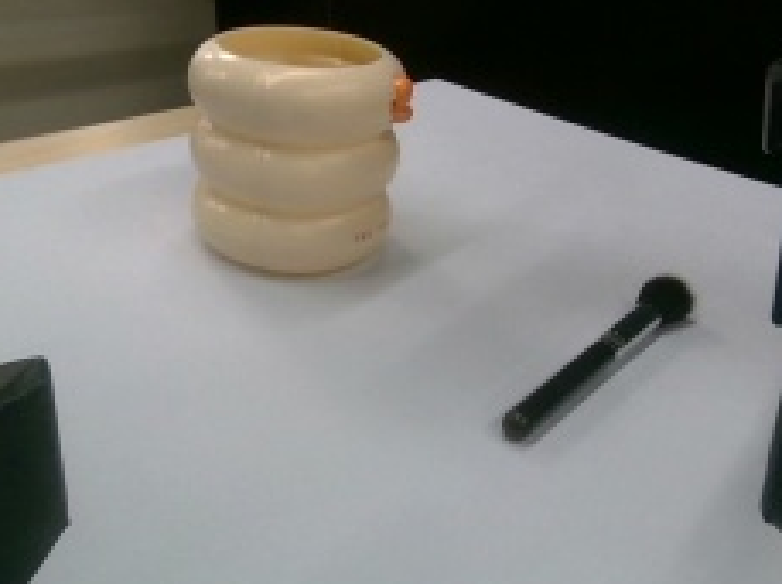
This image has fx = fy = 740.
**distance from camera to the cup located at (x=298, y=90), in centimetres? Reply in plain English.**
The camera depth at the cup located at (x=298, y=90) is 31.1 centimetres.

**Estimate the cup located at (x=298, y=90)'s real width, not how big it looks in the image. In centimetres, please. Reply in plain English.**
To grasp the cup located at (x=298, y=90), the gripper must open about 9.6 centimetres.

